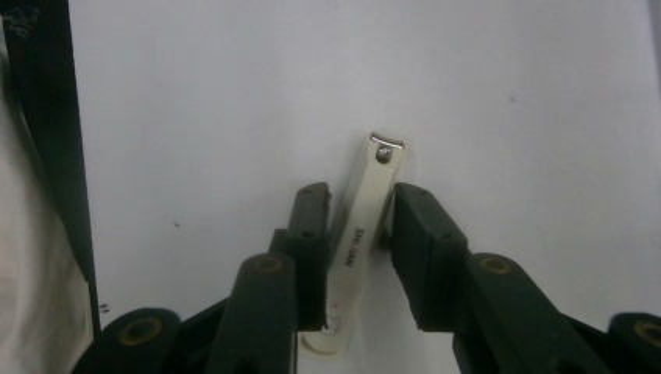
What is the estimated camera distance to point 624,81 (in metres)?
0.11

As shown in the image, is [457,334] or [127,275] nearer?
[457,334]

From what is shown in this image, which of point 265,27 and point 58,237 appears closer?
point 265,27

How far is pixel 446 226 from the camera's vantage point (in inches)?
2.84

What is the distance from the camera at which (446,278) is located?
2.70 inches

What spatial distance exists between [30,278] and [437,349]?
0.18 meters

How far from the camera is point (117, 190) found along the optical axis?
0.11 meters

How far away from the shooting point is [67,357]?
0.17 meters

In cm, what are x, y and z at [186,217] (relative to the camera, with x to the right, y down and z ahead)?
(-4.8, 1.0, 11.3)

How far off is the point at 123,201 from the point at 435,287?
102 millimetres

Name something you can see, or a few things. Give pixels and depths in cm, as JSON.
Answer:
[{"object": "silver nail clipper", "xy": [370, 212], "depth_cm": 8.9}]

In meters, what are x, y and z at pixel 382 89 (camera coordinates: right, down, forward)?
(0.018, -0.033, 0.113)

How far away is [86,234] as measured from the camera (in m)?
0.18

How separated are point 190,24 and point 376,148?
0.251 feet

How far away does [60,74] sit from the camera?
205 mm

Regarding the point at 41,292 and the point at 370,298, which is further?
the point at 41,292

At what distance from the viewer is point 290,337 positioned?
0.05m

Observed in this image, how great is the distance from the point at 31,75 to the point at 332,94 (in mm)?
204
